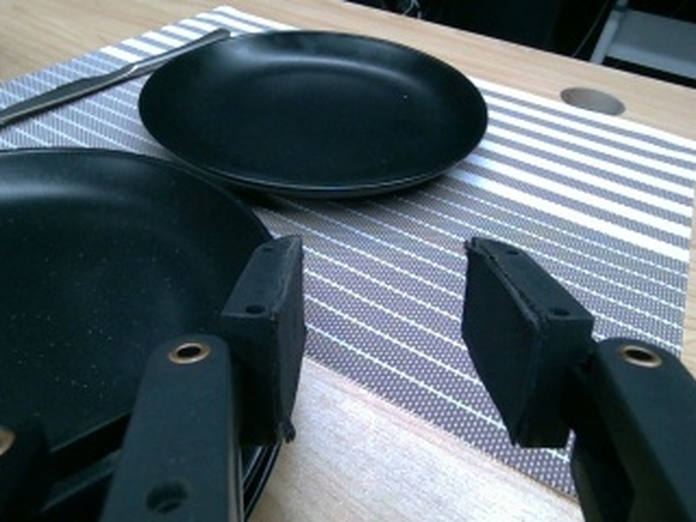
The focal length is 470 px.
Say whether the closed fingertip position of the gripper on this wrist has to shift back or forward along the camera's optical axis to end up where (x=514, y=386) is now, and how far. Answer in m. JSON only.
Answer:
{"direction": "back", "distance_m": 0.036}

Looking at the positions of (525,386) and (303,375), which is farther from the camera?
(303,375)

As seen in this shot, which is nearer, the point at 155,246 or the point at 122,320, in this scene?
the point at 122,320

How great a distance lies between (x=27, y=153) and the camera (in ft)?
0.696

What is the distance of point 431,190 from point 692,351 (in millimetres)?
146

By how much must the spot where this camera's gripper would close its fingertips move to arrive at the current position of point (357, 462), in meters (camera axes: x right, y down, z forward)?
(-0.005, 0.062, 0.047)

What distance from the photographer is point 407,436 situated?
16.7 cm

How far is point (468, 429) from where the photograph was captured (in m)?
0.170

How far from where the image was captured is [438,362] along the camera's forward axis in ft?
0.621

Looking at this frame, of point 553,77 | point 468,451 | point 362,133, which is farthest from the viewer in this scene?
point 553,77

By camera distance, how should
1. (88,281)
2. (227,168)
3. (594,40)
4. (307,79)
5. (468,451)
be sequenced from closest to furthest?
(468,451)
(88,281)
(227,168)
(307,79)
(594,40)

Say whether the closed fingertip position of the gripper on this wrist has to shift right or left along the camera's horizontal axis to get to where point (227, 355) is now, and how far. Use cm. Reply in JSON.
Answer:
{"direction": "left", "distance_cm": 2.6}

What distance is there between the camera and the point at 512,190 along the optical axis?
10.91 inches

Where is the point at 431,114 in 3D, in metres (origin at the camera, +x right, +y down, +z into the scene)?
(0.056, -0.098, 0.315)

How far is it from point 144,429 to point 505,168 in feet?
0.916

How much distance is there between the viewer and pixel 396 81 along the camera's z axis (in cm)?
34.6

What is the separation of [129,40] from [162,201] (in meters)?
0.279

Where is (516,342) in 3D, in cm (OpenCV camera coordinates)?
(2.7, 1.3, 7.5)

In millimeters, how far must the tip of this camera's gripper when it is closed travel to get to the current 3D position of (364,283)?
105

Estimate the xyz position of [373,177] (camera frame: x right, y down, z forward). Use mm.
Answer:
(14, -46, 261)

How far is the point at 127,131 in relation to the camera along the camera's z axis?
0.980 ft

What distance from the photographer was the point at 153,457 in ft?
0.165

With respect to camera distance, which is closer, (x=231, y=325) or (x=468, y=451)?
(x=231, y=325)

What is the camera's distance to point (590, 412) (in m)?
0.065

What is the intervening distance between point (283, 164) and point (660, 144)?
26.3 cm

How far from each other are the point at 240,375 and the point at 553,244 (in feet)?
0.703

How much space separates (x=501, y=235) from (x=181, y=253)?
15.8cm
